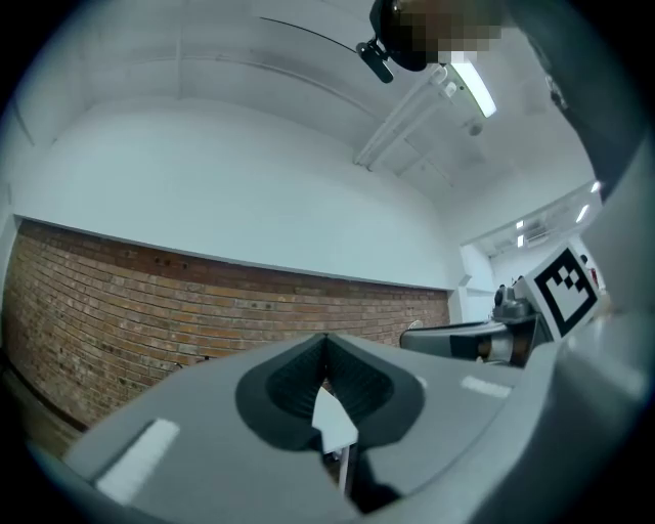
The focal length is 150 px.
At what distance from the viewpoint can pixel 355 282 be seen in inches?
47.00

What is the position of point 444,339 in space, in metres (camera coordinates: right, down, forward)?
(0.102, 0.067, 0.105)

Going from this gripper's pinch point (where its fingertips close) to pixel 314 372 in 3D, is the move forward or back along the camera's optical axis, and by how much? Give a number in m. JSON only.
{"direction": "back", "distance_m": 0.019}

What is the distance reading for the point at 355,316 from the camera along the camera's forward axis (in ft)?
3.619

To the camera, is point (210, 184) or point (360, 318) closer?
point (210, 184)

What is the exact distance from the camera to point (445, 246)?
201.2cm

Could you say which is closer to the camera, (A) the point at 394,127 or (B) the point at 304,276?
(B) the point at 304,276

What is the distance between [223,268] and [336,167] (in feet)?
4.204

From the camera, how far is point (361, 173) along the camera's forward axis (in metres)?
1.505

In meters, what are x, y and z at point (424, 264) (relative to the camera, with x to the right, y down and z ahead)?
(1.070, 0.031, 1.524)

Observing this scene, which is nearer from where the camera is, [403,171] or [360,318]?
[360,318]

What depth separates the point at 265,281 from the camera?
2.943 feet

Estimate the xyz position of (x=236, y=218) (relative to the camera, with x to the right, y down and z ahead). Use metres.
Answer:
(-0.505, -0.246, 0.790)

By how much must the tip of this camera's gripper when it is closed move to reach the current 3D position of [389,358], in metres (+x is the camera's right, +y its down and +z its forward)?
(0.024, -0.005, -0.043)

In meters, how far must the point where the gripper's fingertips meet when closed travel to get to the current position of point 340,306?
1.004

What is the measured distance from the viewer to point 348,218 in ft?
3.887

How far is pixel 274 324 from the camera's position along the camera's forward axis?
846 millimetres

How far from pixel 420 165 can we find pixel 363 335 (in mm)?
2304

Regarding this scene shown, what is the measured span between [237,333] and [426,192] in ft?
10.121

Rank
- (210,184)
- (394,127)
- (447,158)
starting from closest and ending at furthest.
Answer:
1. (210,184)
2. (394,127)
3. (447,158)

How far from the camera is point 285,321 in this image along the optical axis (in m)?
0.878

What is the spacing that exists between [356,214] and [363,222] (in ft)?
0.300

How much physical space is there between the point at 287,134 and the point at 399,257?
1565 millimetres

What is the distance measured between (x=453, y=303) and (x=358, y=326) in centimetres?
169.2

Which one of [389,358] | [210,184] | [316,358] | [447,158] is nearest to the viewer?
[389,358]

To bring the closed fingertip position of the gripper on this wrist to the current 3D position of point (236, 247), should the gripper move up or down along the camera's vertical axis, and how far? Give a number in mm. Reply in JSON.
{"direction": "up", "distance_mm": 131}

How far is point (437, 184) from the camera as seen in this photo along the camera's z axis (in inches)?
81.11
